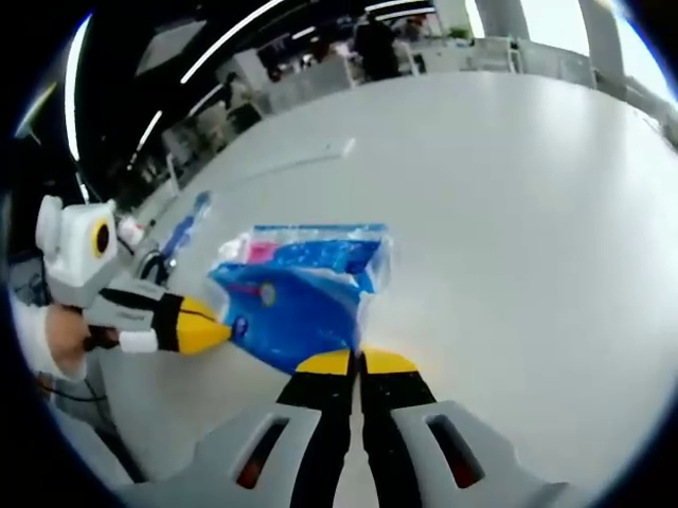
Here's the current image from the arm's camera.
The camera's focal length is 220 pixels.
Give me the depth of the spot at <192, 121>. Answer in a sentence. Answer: The camera is 3139mm from the spot at <192, 121>.
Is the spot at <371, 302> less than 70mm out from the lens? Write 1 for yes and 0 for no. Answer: 0
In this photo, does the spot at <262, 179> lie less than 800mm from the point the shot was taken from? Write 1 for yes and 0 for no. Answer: 1
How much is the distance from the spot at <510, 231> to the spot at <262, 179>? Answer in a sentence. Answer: My estimate is 361mm.
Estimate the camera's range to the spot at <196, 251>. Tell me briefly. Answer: Roughly 283mm from the viewpoint.
